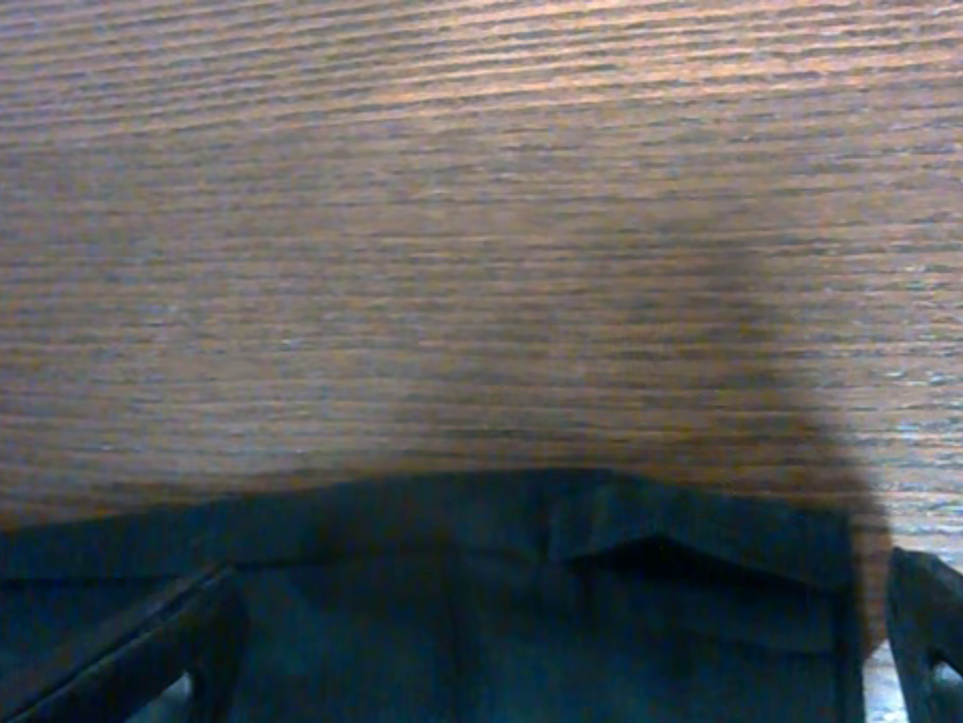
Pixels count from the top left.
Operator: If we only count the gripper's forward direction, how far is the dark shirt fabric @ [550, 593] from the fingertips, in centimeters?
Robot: About 0.8 cm.
